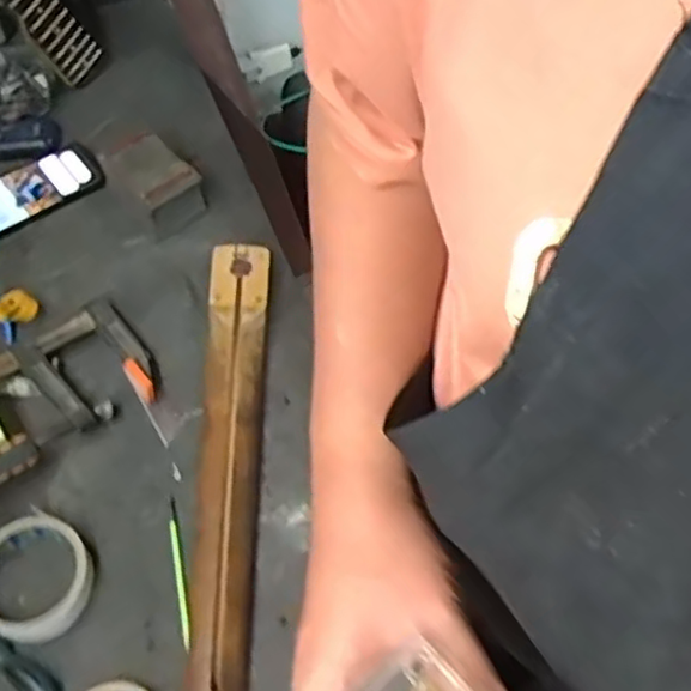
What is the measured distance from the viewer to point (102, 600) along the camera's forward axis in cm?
60.6

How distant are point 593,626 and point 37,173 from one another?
2.479 feet

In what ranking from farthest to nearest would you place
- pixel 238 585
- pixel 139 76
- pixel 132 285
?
pixel 139 76
pixel 132 285
pixel 238 585

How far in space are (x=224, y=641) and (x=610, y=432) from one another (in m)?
0.42

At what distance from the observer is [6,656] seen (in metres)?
0.57

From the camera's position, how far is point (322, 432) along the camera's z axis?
379 mm

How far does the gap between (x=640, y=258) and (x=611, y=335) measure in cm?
2.7

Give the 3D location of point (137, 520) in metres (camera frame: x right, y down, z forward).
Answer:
(-0.174, 0.145, 0.640)

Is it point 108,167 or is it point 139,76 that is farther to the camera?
point 139,76

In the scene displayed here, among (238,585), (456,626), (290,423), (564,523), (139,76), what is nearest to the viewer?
(564,523)

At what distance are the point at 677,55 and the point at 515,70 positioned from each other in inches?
2.14

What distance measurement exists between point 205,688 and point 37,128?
62.9cm

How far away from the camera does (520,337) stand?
0.25m

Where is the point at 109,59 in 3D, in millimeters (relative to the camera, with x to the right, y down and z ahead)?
(-302, -366, 961)

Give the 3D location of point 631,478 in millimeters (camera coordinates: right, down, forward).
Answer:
(90, 42, 250)

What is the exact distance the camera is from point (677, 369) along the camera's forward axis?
21.8cm

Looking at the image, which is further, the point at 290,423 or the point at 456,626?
the point at 290,423

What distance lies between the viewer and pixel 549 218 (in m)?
0.22

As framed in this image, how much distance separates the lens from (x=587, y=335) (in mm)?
227

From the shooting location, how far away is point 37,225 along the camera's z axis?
0.81 metres

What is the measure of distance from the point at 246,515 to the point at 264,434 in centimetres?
7.9

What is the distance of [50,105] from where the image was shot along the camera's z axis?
90.7 cm

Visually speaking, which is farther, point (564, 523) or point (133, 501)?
point (133, 501)
